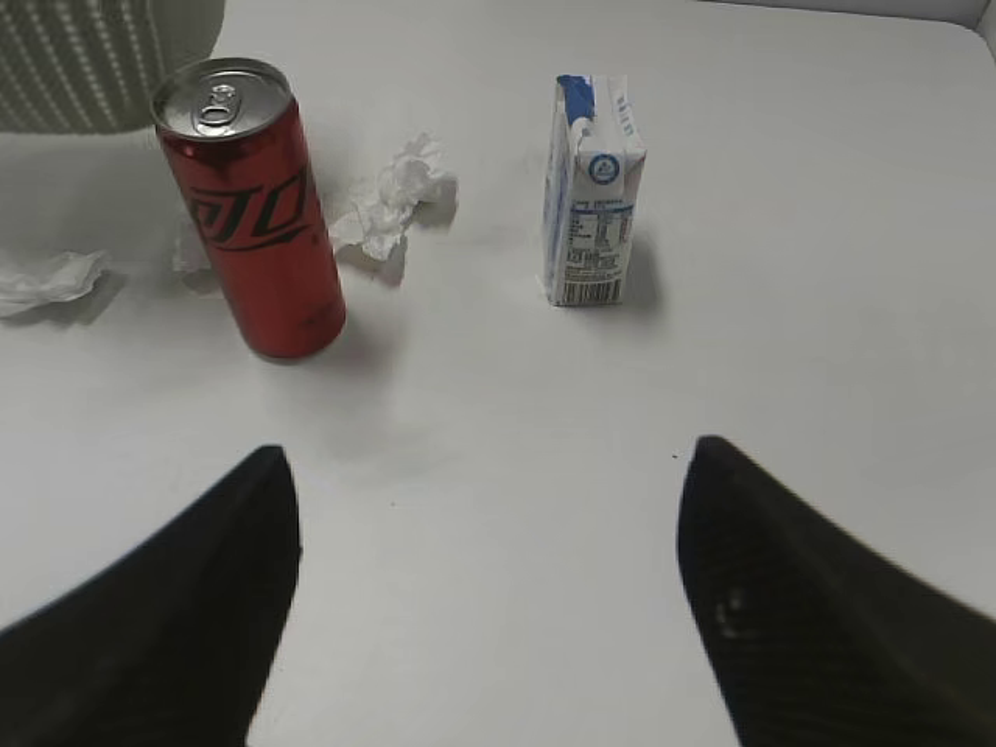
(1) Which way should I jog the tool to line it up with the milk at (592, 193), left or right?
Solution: My answer: right.
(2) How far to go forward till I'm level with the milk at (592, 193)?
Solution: About 25.0 cm, forward only.
